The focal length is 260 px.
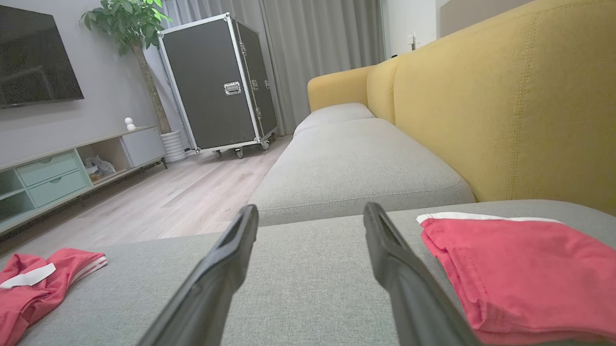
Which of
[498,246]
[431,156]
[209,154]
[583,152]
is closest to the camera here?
[498,246]

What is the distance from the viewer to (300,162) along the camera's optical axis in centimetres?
83.1

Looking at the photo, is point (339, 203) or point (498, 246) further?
point (339, 203)

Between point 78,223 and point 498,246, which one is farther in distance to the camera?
point 78,223

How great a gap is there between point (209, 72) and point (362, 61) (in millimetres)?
1877

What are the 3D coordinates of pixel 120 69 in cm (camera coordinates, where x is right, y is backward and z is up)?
(-206.1, -289.9, 114.4)

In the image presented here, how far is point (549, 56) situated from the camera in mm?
439

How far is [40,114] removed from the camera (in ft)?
6.675

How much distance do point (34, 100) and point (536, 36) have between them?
2.913 meters

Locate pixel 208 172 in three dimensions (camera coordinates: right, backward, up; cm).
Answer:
(-91.5, -241.2, 0.3)

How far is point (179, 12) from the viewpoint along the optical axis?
11.130 ft

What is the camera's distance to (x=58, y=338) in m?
0.271

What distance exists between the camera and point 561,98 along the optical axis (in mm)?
446

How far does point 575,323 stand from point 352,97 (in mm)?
2655

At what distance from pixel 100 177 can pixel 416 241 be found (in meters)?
2.768

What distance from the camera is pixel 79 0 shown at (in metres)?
2.496

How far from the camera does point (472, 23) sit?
120.4 centimetres

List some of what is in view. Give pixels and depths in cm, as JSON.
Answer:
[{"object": "TV cabinet", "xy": [58, 175], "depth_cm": 178.9}, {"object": "black flight case", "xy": [217, 85], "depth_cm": 253.0}]
